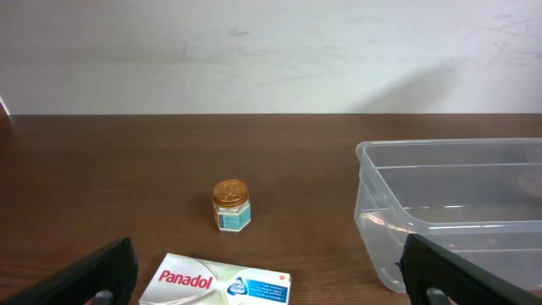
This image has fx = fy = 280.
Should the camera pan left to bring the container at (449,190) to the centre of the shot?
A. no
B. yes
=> A
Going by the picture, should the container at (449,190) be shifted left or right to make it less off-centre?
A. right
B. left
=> B
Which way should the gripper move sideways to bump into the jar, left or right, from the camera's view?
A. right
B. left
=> B
